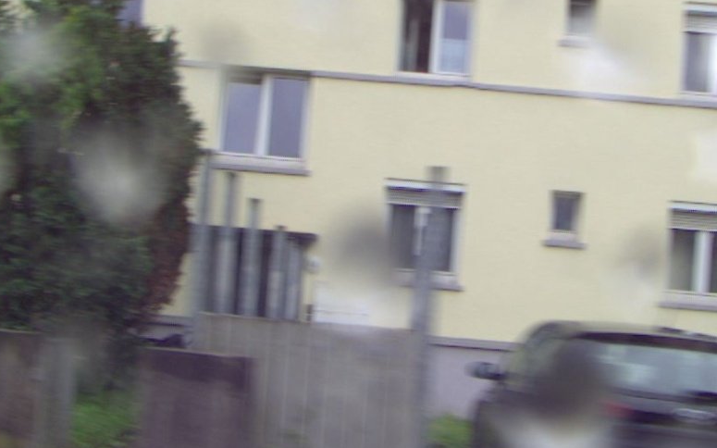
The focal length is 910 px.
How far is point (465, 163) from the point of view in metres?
13.3

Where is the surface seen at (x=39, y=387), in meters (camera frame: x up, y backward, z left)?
(-1.09, -6.27, 2.20)

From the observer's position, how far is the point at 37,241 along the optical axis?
9.17 meters

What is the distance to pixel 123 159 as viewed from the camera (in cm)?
939

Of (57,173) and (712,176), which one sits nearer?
(57,173)

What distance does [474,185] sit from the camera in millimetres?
13228

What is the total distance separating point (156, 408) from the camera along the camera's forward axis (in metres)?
5.49

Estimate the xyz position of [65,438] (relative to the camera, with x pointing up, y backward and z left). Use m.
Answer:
(-1.62, -7.08, 2.30)

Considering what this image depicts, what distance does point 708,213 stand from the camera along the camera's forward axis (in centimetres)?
1320

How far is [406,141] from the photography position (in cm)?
1332

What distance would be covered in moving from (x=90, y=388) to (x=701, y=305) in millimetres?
8432

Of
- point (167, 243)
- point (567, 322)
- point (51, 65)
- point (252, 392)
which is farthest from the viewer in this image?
point (567, 322)

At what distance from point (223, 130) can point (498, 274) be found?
447cm

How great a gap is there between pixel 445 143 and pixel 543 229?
1.84 meters

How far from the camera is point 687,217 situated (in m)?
13.2

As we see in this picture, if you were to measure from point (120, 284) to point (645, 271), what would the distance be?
7515mm

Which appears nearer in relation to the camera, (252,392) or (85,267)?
(252,392)

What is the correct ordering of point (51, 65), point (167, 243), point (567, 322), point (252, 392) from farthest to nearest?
1. point (567, 322)
2. point (167, 243)
3. point (51, 65)
4. point (252, 392)

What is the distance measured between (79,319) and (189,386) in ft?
13.2

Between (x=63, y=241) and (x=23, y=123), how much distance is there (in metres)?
1.11

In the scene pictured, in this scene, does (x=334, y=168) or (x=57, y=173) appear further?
(x=334, y=168)

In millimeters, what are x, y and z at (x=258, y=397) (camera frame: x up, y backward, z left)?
(-1069, -5775, 640)

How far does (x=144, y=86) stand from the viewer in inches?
391
